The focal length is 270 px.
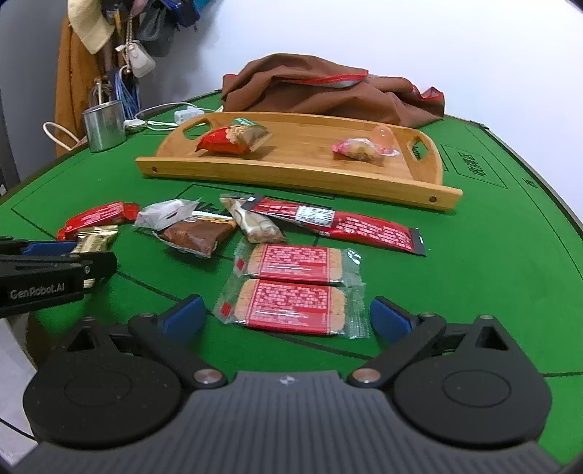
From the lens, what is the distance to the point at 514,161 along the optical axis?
44.6cm

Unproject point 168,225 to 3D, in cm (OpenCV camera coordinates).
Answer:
(-9.2, -0.6, 19.7)

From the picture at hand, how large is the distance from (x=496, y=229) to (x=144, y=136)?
617 millimetres

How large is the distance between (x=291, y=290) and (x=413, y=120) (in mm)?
520

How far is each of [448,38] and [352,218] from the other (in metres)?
0.874

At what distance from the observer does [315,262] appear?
0.185m

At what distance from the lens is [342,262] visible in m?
0.186

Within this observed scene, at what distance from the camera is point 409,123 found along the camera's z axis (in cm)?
49.5

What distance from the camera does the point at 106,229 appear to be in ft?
0.698

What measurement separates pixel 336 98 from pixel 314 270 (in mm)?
377

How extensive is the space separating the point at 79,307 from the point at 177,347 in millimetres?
147

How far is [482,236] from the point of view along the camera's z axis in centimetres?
22.3

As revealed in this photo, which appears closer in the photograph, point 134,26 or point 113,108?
point 113,108

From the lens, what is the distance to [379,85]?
0.494 meters

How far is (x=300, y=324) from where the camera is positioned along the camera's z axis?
0.146m

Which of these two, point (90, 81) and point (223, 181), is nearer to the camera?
point (223, 181)

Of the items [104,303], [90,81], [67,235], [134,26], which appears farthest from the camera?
[90,81]

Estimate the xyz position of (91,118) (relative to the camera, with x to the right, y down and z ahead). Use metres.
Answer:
(-0.382, -0.223, 0.394)

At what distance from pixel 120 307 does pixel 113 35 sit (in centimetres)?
99.6

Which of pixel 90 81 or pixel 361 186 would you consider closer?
pixel 361 186

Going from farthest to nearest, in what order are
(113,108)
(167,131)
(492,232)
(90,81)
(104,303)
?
(90,81) → (167,131) → (113,108) → (492,232) → (104,303)

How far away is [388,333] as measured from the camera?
113mm

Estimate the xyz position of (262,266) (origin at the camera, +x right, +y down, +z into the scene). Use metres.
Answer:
(-0.016, 0.023, 0.182)
